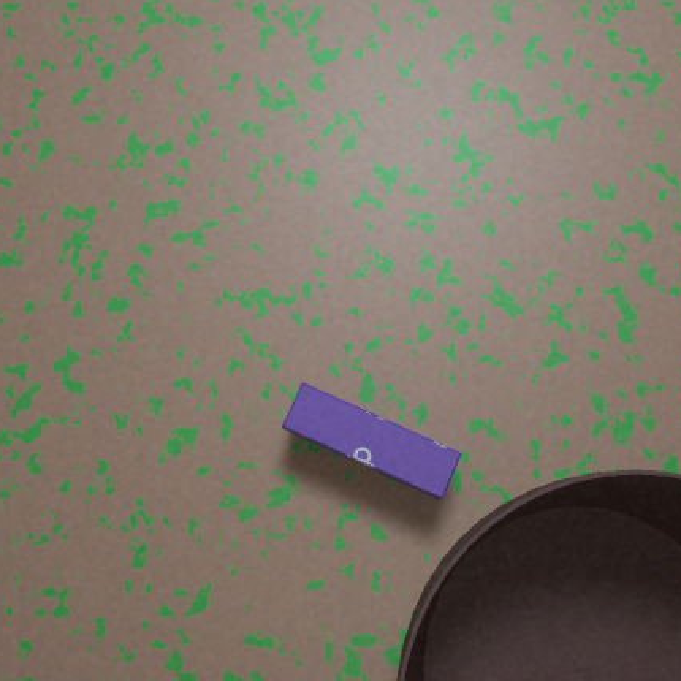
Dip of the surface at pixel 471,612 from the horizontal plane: 0°
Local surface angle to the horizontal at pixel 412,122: 0°
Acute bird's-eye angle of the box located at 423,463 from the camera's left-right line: 24°
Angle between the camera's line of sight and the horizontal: 81°
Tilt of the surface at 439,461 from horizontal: 0°
